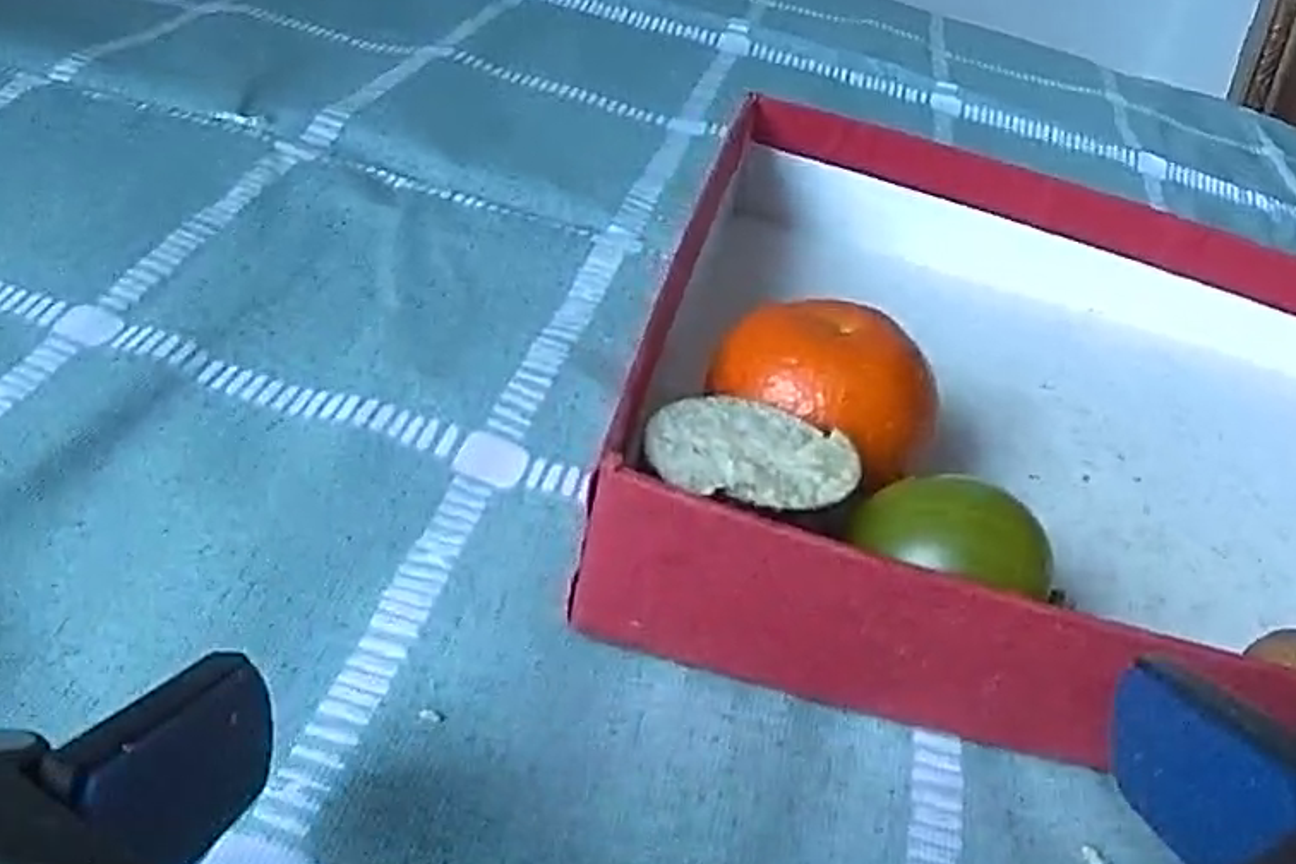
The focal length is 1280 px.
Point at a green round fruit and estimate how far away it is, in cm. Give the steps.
Position in the image: (954, 525)
Endpoints: (866, 500), (1049, 551)
Size in pixels = sqrt((1049 - 866)^2 + (551 - 500)^2) = 190 px
Actual size ≈ 3.1 cm
Depth = focal length * actual size / size in pixels = 1280 * 3.1 / 190 = 20.9 cm
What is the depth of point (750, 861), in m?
0.17
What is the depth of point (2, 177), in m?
0.28
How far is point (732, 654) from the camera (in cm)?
19.6
